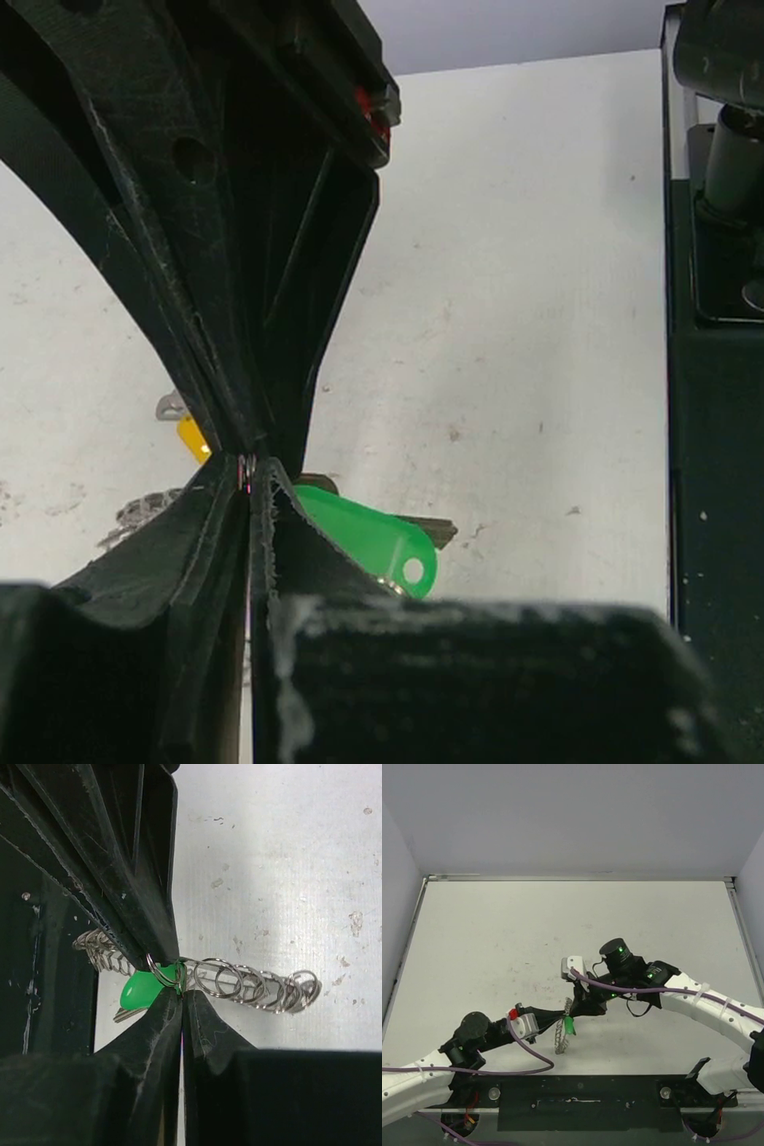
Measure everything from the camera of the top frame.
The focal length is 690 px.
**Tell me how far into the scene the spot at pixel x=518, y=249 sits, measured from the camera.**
~46.5 cm

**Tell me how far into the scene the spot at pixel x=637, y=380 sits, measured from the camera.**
~37.8 cm

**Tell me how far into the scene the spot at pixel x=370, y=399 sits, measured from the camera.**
~39.2 cm

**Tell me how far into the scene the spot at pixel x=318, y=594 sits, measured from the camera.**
~7.6 cm

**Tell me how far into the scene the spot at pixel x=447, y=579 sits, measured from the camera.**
~31.2 cm

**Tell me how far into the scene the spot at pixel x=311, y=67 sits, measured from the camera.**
~13.8 cm

